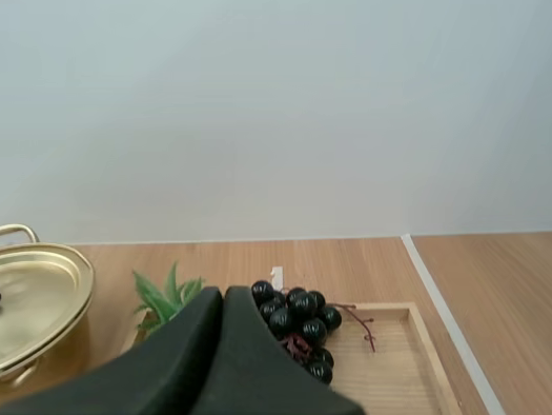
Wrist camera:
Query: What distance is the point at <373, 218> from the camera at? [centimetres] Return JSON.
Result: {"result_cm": 51.3}
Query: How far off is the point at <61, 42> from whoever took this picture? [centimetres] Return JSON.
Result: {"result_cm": 41.7}
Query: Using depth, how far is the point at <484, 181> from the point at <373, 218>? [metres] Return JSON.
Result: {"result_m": 0.137}
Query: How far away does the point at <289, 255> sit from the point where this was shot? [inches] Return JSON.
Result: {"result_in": 19.6}
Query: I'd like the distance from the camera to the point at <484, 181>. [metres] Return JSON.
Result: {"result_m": 0.487}
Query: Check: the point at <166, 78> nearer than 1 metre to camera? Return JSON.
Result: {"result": true}
